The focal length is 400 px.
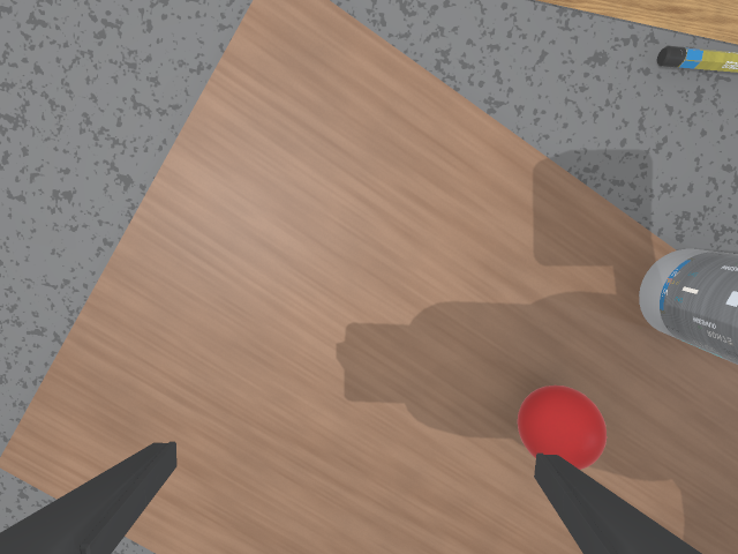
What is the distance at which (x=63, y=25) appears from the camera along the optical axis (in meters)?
0.189

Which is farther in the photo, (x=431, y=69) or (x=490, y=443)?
(x=490, y=443)

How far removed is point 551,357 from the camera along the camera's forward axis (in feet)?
0.697

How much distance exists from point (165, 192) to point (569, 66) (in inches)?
8.11

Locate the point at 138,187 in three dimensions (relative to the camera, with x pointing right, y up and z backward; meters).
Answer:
(-0.116, 0.045, -0.201)

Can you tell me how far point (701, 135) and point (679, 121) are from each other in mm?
13

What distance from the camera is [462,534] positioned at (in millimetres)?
231

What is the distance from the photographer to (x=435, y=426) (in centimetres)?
22.0

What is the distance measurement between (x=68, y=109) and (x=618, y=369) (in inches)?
12.24

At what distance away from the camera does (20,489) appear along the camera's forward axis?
0.231 metres

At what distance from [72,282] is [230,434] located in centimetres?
11.6

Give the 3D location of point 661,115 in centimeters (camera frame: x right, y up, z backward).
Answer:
(14.2, 7.8, -19.4)

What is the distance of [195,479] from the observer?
22.6cm

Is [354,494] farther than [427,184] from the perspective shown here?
Yes

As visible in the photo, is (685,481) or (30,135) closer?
(30,135)

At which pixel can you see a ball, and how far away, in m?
[562, 425], 0.181 m

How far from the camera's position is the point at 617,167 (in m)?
0.198

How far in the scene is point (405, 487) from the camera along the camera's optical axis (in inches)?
8.90
